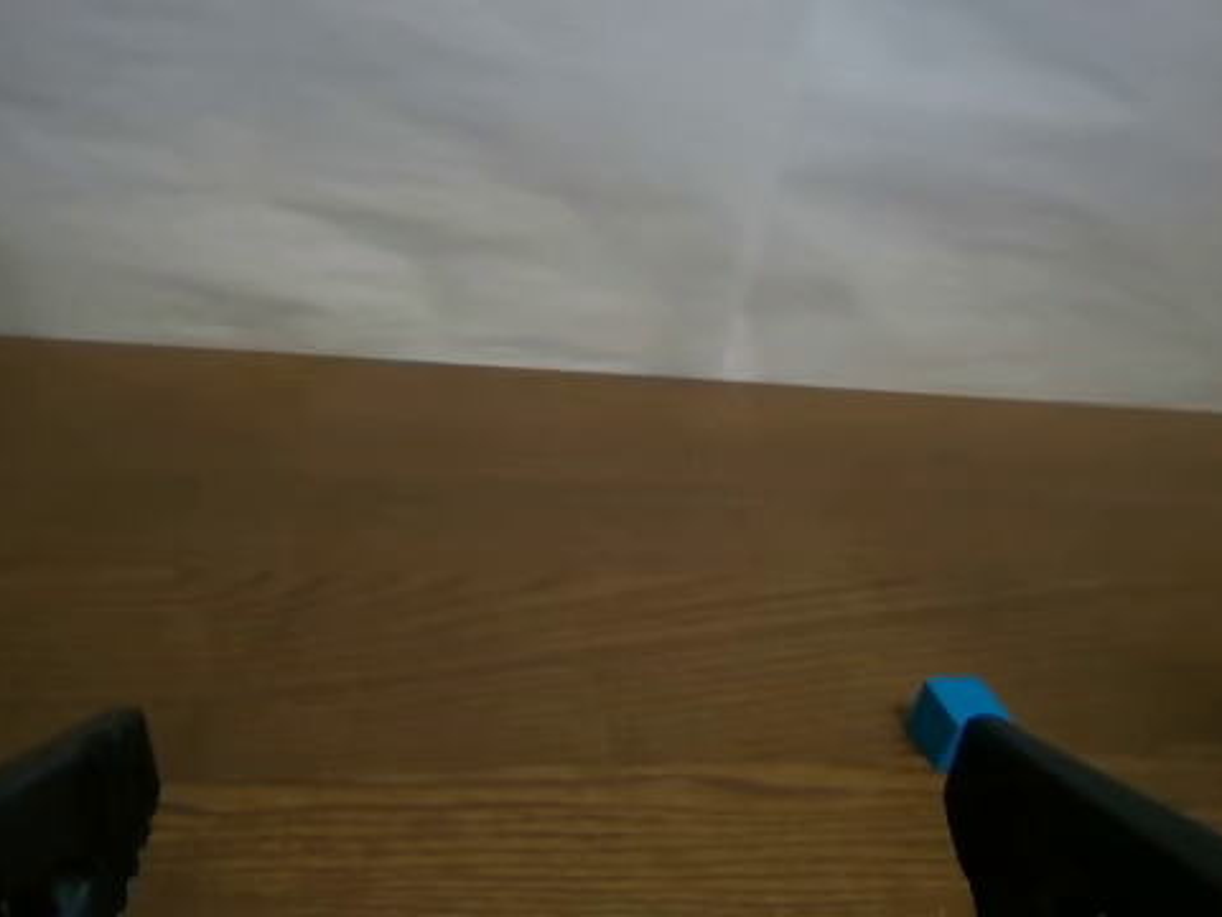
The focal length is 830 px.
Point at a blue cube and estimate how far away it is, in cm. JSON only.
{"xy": [935, 727], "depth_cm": 33.9}
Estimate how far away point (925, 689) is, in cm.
34.8
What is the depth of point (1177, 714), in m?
0.39
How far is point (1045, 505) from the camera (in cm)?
56.0
